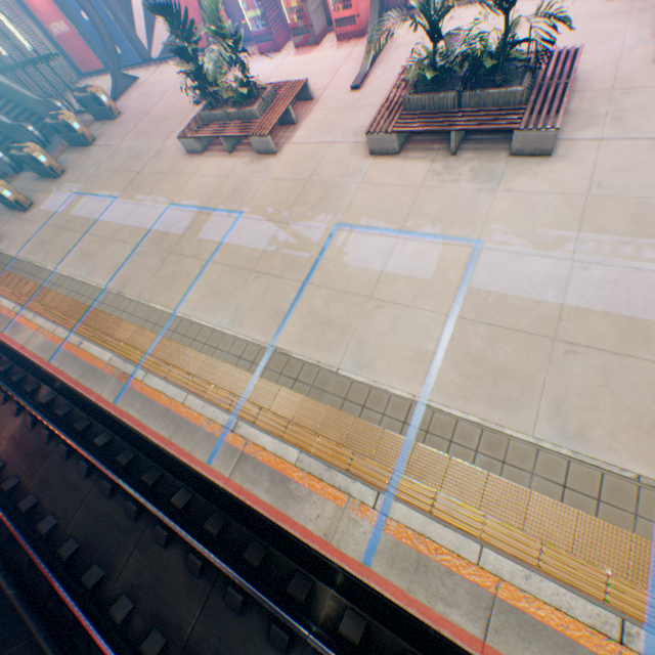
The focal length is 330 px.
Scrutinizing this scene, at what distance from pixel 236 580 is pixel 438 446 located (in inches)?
162

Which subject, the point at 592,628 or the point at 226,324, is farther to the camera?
the point at 226,324

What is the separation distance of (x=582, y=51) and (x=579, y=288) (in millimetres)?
6647

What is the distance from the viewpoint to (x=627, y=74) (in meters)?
6.88

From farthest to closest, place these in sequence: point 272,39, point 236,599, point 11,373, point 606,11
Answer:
point 272,39, point 11,373, point 606,11, point 236,599

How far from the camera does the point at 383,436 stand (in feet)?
16.5

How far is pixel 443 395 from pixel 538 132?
211 inches

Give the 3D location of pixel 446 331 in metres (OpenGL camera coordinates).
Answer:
(1.99, -0.06, -5.47)

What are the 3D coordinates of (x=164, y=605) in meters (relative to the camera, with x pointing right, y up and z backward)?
(-3.01, -5.12, -6.03)

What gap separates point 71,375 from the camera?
800 centimetres

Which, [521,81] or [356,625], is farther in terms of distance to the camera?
[521,81]

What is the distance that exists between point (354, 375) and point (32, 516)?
8.75 meters

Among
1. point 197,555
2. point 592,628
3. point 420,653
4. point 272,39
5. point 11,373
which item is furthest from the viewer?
point 272,39

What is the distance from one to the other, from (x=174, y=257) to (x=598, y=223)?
30.6 ft

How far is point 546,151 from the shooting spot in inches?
253

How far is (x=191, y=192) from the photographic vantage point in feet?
33.4

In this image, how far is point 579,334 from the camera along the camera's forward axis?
4809mm

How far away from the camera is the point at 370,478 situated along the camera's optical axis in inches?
189

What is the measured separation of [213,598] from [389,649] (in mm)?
3119

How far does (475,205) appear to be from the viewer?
6520mm

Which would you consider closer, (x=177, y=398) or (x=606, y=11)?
(x=177, y=398)

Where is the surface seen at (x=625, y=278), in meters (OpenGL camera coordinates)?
(4.53, 0.74, -4.97)

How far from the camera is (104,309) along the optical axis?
8.80 metres
